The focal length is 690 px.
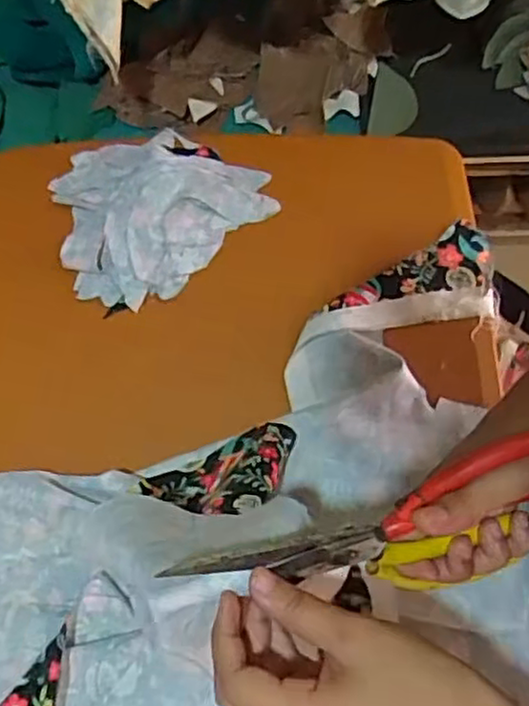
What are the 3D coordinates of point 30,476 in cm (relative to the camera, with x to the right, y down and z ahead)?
(-18.0, 9.4, 54.1)

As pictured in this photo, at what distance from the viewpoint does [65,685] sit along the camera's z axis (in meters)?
0.494

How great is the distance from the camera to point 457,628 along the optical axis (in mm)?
495

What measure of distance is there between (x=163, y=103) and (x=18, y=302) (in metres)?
0.299

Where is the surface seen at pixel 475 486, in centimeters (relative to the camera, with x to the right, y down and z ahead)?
(9.3, 5.9, 30.4)

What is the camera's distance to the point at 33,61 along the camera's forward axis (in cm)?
81.6

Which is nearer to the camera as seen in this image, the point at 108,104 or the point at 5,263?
the point at 5,263

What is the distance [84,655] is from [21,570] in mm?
85

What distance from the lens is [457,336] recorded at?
582mm

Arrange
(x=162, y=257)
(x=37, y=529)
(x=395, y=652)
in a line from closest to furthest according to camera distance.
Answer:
(x=395, y=652) → (x=37, y=529) → (x=162, y=257)

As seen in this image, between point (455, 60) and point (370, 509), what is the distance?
0.545 m

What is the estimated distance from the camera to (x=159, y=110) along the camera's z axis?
77.8cm

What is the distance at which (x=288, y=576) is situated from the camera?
32.6cm

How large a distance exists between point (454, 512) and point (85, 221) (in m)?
0.478

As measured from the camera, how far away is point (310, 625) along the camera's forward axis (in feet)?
0.988

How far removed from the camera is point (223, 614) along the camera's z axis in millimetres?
313

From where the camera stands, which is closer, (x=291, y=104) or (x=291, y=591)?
(x=291, y=591)

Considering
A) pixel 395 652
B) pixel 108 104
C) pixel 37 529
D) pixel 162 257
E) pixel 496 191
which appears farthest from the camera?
pixel 496 191

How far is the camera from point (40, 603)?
53.7cm

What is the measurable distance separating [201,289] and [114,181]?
0.446ft

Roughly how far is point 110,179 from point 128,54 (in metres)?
0.300

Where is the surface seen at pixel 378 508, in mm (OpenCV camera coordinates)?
(90, 122, 541)

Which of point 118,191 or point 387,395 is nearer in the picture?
point 387,395
